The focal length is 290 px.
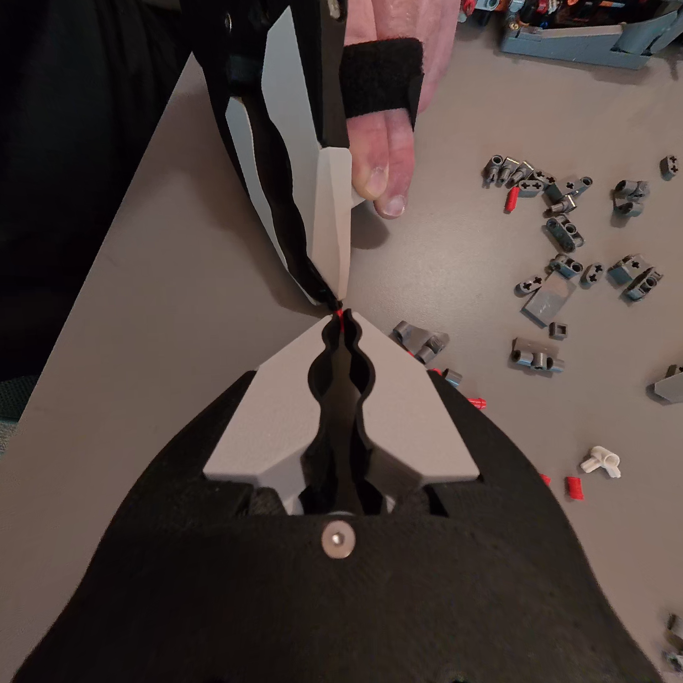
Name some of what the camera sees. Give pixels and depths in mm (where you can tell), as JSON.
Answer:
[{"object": "white connector", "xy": [601, 461], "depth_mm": 141}, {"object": "flat grey slope tile", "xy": [547, 301], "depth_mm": 162}, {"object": "small red pin", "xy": [341, 321]}, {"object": "black fabric strap", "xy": [380, 77], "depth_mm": 107}, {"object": "ribbed red pin", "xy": [573, 487], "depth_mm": 140}, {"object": "bench", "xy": [207, 258], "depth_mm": 161}]

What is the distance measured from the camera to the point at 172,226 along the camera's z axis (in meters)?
0.16

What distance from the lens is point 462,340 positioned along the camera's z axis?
0.520ft

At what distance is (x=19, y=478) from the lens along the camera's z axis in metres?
0.13

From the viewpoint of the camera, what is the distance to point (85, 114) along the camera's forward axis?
0.15m

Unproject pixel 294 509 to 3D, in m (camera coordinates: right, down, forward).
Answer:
(-0.021, 0.077, 0.131)

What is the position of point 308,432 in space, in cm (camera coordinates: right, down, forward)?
(-0.8, 2.3, 7.3)

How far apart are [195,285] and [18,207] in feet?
0.28

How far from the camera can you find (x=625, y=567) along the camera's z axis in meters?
0.14

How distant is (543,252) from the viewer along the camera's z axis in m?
0.17

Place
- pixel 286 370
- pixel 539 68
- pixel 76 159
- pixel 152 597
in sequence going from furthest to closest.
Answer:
pixel 539 68 → pixel 76 159 → pixel 286 370 → pixel 152 597

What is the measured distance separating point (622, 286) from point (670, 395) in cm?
6.4

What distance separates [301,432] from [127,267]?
0.15 metres

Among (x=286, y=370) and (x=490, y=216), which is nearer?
(x=286, y=370)

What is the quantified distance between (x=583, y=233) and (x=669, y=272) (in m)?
0.06

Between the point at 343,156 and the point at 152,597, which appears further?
the point at 343,156

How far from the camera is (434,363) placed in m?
0.15

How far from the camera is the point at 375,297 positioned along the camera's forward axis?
16.1cm
